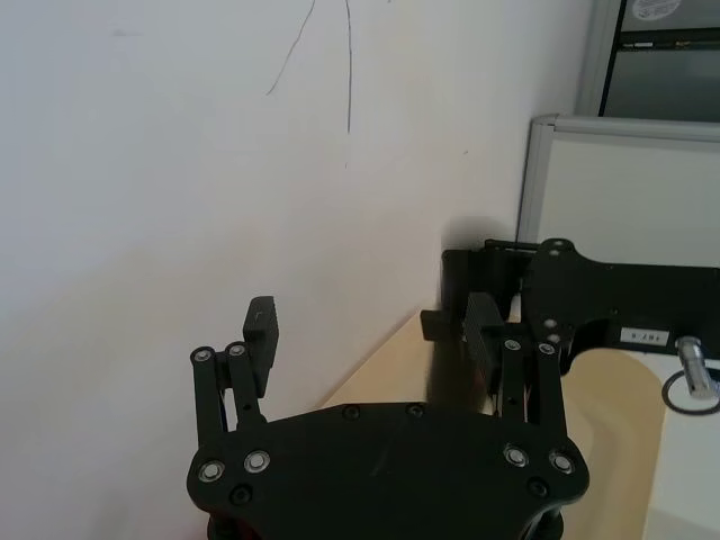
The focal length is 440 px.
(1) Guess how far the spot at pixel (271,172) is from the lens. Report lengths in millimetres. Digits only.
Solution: 284
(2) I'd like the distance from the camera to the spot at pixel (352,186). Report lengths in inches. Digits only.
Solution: 14.4
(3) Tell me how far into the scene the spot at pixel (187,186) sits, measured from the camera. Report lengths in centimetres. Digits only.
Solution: 23.6
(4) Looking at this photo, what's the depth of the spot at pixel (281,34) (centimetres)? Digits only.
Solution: 25.4
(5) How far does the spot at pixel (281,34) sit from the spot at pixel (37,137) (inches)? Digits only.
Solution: 5.6
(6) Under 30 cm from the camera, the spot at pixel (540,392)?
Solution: Yep
